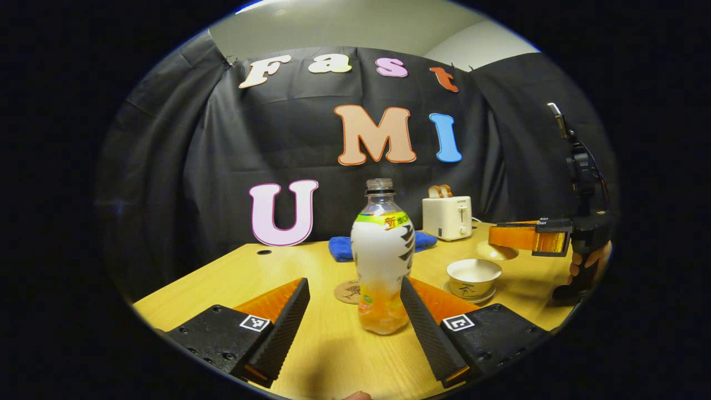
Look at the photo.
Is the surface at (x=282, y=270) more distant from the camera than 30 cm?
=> yes
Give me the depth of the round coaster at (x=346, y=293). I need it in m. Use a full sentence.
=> Measured from the camera, the round coaster at (x=346, y=293) is 0.288 m away.
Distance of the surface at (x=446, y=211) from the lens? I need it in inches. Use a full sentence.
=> The surface at (x=446, y=211) has a depth from the camera of 20.3 in.
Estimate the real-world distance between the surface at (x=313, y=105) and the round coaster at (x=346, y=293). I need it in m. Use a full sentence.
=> The direct distance between the surface at (x=313, y=105) and the round coaster at (x=346, y=293) works out to 0.811 m.
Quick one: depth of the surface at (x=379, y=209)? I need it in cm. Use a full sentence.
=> The surface at (x=379, y=209) is at a depth of 15.9 cm.
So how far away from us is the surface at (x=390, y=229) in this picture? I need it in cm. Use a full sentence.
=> The camera is separated from the surface at (x=390, y=229) by 14.5 cm.
